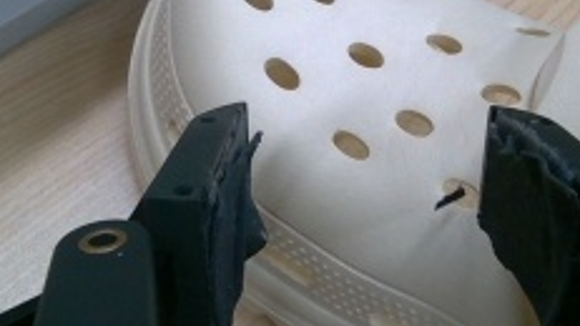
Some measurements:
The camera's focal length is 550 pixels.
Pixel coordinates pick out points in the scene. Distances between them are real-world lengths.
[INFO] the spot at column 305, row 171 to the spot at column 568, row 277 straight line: 66mm
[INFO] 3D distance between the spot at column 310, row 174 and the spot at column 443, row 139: 38mm
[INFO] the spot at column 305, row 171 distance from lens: 128mm
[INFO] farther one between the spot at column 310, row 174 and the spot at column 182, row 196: The spot at column 310, row 174
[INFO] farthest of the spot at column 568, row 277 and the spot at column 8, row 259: The spot at column 8, row 259
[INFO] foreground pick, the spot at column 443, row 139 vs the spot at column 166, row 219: The spot at column 166, row 219
